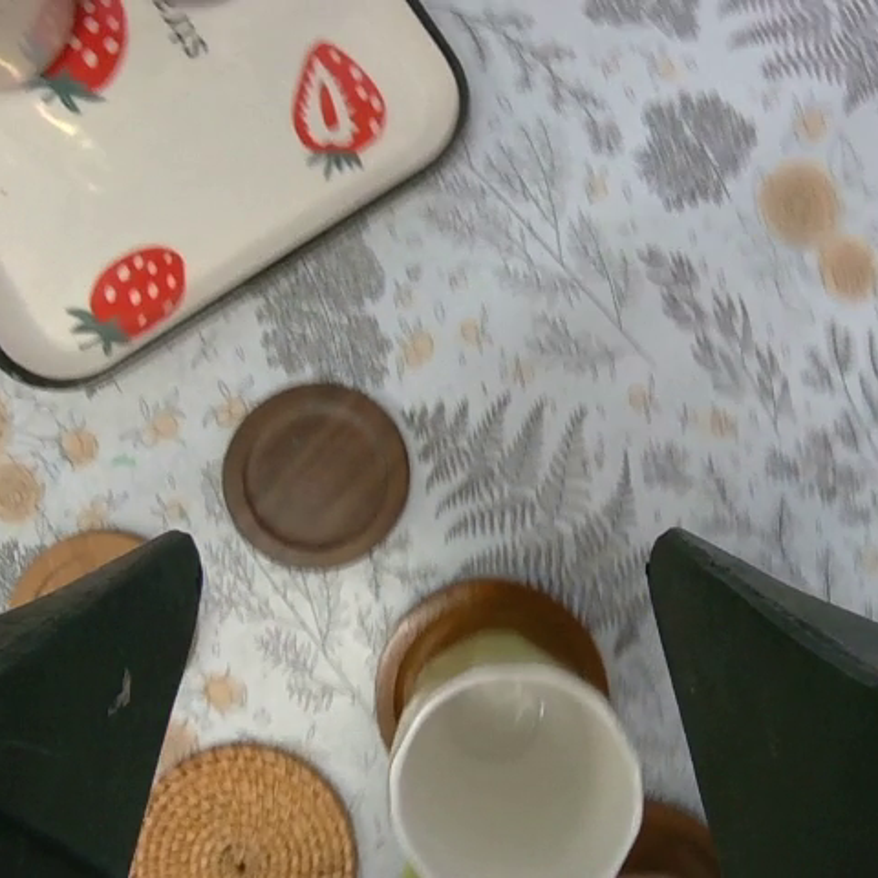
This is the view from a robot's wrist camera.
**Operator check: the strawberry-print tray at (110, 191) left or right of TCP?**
left

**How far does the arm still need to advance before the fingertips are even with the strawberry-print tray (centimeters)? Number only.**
27.0

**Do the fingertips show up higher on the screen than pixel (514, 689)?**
yes

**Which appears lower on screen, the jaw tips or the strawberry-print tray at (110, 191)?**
the jaw tips

